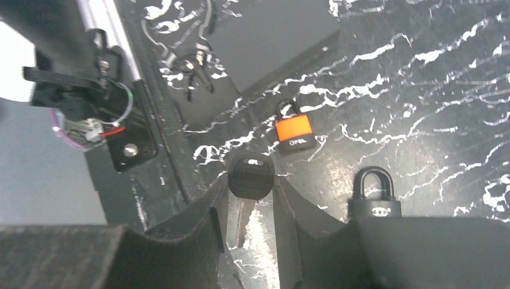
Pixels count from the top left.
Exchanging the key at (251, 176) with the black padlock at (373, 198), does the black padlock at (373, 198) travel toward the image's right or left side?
Left.
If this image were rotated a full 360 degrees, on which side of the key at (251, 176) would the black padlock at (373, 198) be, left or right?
Right.
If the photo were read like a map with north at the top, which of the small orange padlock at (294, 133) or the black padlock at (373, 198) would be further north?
The small orange padlock.
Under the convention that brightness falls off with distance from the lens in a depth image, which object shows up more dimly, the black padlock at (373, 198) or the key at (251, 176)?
The black padlock.
